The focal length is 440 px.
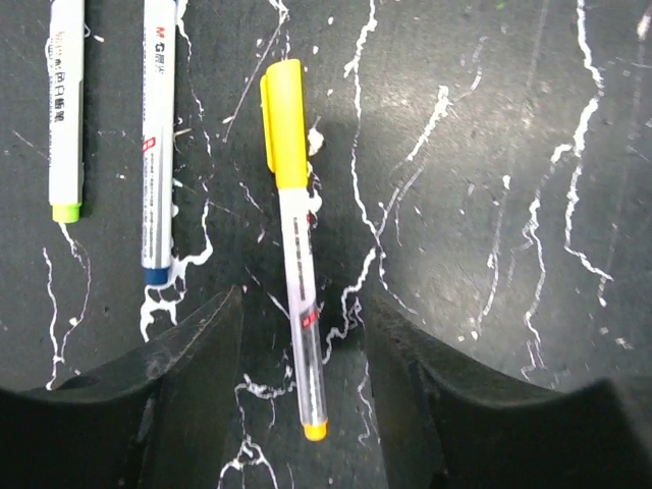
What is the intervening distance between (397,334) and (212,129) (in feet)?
0.332

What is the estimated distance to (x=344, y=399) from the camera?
179mm

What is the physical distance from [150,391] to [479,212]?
129 millimetres

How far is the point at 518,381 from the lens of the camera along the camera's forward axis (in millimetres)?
80

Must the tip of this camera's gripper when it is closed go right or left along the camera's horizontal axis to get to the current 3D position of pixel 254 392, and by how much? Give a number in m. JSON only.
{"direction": "left", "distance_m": 0.021}

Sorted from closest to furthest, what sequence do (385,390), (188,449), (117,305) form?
(188,449), (385,390), (117,305)

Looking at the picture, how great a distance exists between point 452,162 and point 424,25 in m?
0.046

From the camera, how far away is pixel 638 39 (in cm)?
14.7

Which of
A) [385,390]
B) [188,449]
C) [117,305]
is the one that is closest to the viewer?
[188,449]

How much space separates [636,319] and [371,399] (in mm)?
104

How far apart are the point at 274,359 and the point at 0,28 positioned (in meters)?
0.159

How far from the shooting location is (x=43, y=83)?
156 millimetres

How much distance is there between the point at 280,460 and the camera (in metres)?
0.186

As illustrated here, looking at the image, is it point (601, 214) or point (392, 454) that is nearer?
point (392, 454)

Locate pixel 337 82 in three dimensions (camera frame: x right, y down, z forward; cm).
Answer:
(0.4, -5.6, 15.3)

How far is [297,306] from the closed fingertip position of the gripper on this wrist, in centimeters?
1.1

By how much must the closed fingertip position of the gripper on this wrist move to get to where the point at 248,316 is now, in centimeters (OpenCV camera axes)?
(-2.2, 0.8, 2.4)

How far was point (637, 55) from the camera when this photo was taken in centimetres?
14.8

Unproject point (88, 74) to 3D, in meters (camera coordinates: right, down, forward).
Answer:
(-0.086, -0.061, 0.155)

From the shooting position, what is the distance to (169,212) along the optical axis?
0.524 ft

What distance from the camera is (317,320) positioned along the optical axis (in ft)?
0.540

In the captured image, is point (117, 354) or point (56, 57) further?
point (117, 354)

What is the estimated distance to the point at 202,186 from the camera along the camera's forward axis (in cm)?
16.2

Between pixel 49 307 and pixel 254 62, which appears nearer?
pixel 254 62

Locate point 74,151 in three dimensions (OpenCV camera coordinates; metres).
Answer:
(-0.090, -0.033, 0.153)

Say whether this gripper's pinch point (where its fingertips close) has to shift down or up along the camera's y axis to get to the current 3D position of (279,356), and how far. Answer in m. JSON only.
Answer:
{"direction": "down", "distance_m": 0.025}

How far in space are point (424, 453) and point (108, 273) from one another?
14.4cm
